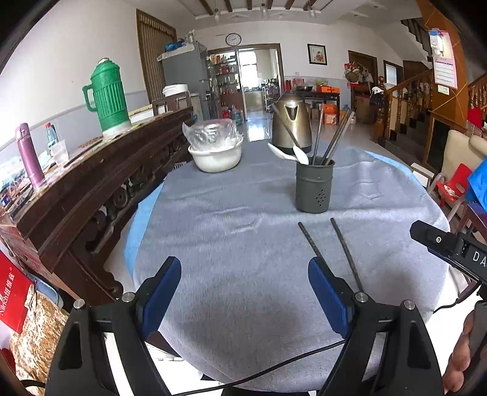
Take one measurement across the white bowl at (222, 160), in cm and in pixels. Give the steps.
Real size: about 15.2 cm
Edge pixels: (194, 160), (241, 153)
Size in the image = sqrt((241 - 194)^2 + (160 - 153)^2) = 48 px
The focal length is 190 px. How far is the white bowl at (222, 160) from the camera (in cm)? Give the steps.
Distance from the camera = focal length * real size / size in the image = 190 * 15.2 / 48 = 60.2 cm
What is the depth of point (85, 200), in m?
0.291
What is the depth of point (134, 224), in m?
0.405
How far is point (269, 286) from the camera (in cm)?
25.7
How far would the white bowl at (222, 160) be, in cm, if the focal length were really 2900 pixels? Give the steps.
Distance from the camera = focal length * real size / size in the image = 2900 * 15.2 / 48 = 918.3 cm
